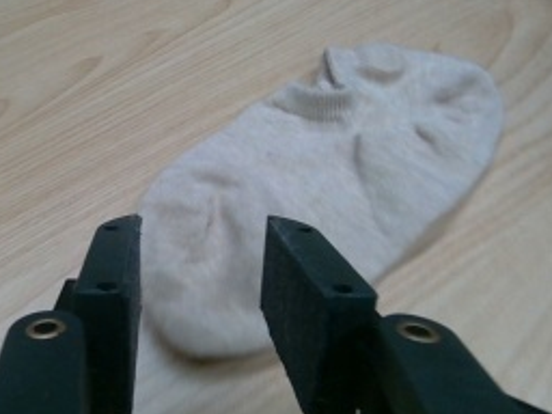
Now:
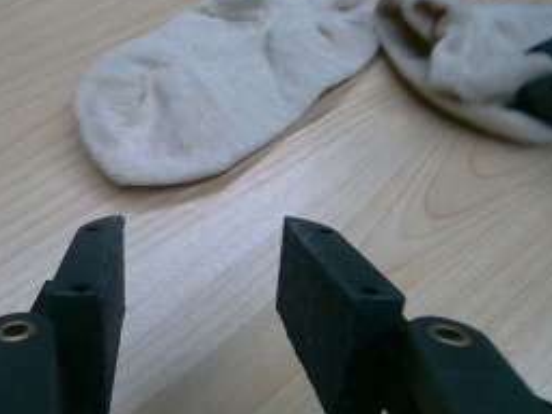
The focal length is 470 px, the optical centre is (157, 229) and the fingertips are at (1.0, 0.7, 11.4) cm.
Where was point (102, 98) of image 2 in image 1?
[163, 228]
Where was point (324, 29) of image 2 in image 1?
[424, 132]
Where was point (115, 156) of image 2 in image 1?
[178, 313]
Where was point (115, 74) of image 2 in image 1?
[178, 199]
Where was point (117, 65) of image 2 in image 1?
[180, 186]
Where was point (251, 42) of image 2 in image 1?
[335, 149]
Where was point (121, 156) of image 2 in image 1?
[186, 310]
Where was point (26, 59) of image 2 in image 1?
[76, 164]
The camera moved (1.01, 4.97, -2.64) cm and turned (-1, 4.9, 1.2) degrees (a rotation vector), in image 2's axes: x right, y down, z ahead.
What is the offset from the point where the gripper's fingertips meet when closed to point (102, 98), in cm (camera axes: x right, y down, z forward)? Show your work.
Same point in image 1: (163, 228)
Lens distortion: small
Without the rotation = (163, 228) rotated by (1, -4.9, -1.2) degrees = (123, 220)
Parallax in y = 220 - 98 = 122 px
Pixels from centre = 220 - 229 = -9 px
Depth = (focal length * move down - pixels from centre * move ahead) / parallax = (470 * 4.97 - (-9) * (-2.64)) / 122 = (2335.9 - 23.76) / 122 = 2312.14 / 122 = 19.0 cm
Right of the camera = (x - centre x) * depth / focal length = (102 - 157) * 19.0 / 470 = -2.2 cm
Down from the camera = (y - centre y) * depth / focal length = (98 - 229) * 19.0 / 470 = -5.3 cm
From the fingertips = (right, down, depth) - fingertips = (-2.2, -5.3, 19.0) - (1.0, 0.7, 11.4) = (-3.2, -6.0, 7.6) cm
Between the fingers? no
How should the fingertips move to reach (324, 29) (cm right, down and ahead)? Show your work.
Same point in image 1: (424, 132)
Lens distortion: small
Without the rotation = (424, 132) rotated by (1, -4.9, -1.2) degrees = (372, 123)
Parallax in y = 123 - 29 = 94 px
Pixels from centre = 123 - 229 = -106 px
Depth = (focal length * move down - pixels from centre * move ahead) / parallax = (470 * 4.97 - (-106) * (-2.64)) / 94 = (2335.9 - 279.84) / 94 = 2056.06 / 94 = 21.9 cm
Right of the camera = (x - centre x) * depth / focal length = (324 - 157) * 21.9 / 470 = 7.8 cm
Down from the camera = (y - centre y) * depth / focal length = (29 - 229) * 21.9 / 470 = -9.3 cm
From the fingertips = (right, down, depth) - fingertips = (7.8, -9.3, 21.9) - (1.0, 0.7, 11.4) = (6.8, -10.0, 10.5) cm
Between the fingers? no
